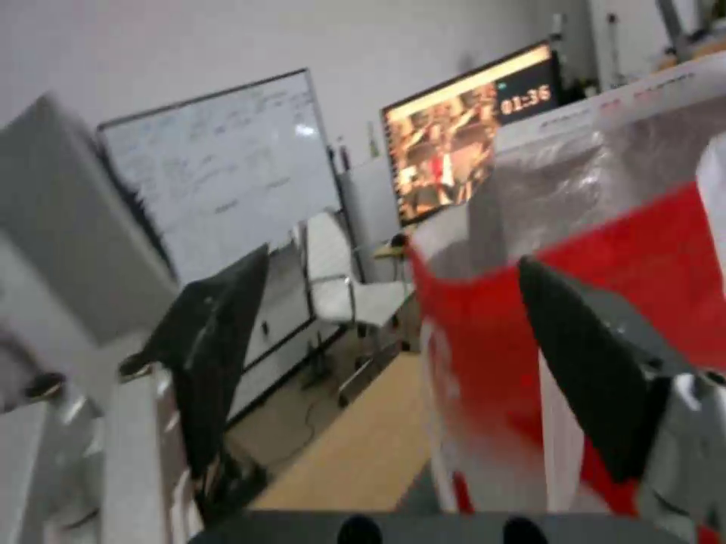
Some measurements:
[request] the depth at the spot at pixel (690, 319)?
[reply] The depth is 21.0 cm.
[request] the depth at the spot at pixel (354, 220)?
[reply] The depth is 358.0 cm.
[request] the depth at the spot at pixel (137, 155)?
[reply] The depth is 233.1 cm.
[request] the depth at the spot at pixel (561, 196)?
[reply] The depth is 46.5 cm.
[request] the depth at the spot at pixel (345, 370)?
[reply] The depth is 295.5 cm.
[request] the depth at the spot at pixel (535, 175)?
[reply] The depth is 47.9 cm.
